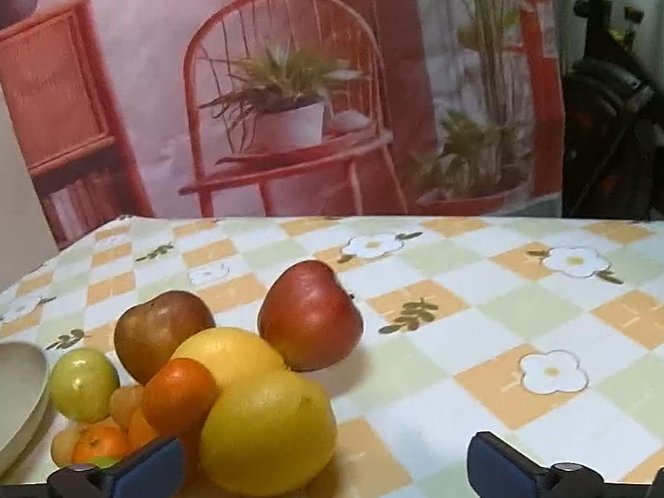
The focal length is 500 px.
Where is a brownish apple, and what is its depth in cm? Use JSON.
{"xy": [157, 334], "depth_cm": 27.9}
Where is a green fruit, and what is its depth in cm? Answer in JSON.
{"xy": [84, 384], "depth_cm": 27.5}
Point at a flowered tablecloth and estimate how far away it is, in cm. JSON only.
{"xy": [580, 390], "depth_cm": 23.8}
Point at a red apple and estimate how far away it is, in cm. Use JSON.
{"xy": [312, 318], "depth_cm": 26.8}
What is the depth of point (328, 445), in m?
0.209
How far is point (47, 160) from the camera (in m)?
0.794
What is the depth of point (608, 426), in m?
0.212
